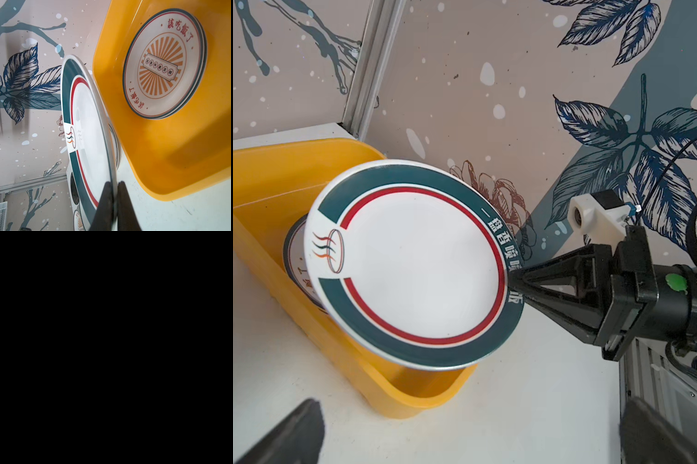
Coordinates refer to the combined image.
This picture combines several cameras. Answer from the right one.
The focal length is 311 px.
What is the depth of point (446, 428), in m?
0.334
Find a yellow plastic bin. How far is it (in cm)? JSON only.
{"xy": [246, 175], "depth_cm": 37.5}
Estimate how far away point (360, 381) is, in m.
0.286
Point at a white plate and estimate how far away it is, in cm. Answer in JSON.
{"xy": [413, 263], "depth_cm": 25.8}
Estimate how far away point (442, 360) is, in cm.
20.8
